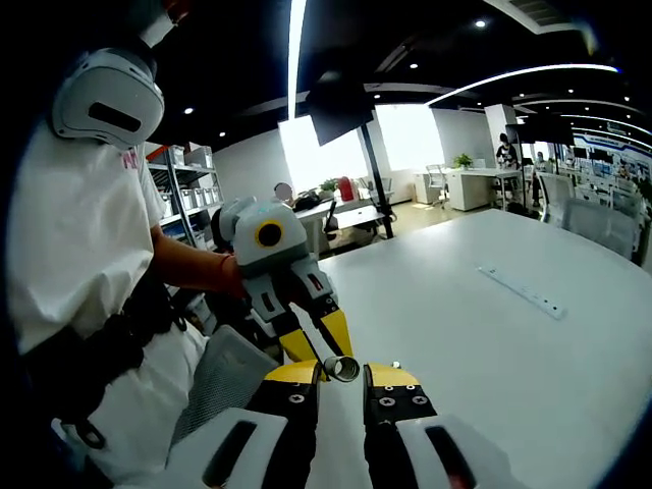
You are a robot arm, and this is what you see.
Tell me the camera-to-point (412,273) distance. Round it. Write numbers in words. Sixty-two centimetres.
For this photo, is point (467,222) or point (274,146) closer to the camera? Point (467,222).
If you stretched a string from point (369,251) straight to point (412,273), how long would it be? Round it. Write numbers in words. Twenty-seven centimetres.
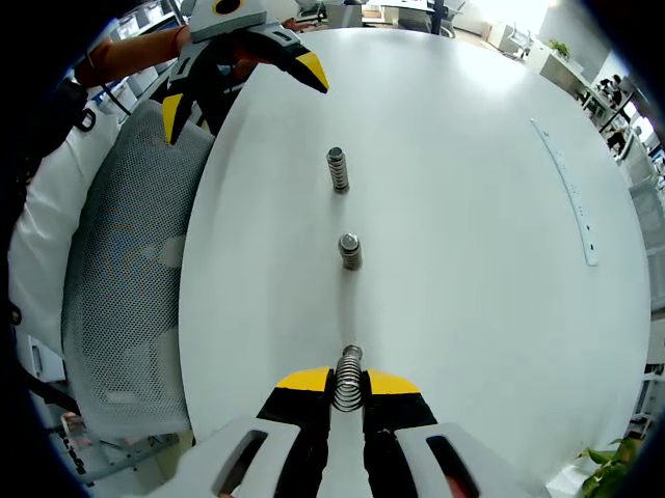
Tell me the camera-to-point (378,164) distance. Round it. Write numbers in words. Twenty-two centimetres.
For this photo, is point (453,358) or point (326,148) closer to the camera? Point (453,358).
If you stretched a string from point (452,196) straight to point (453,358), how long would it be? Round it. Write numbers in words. Seventeen centimetres.
